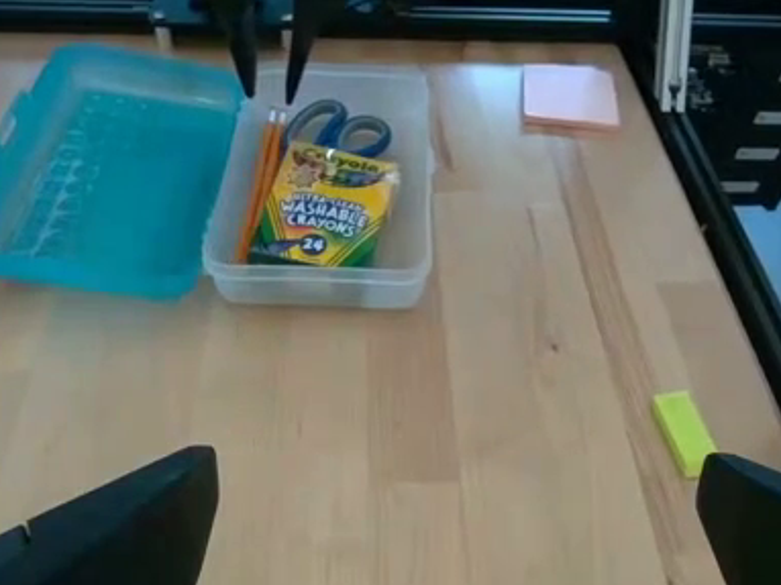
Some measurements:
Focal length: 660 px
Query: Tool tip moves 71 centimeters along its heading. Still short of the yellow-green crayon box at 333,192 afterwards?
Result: No.
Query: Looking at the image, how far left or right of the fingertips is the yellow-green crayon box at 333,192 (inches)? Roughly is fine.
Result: left: 2
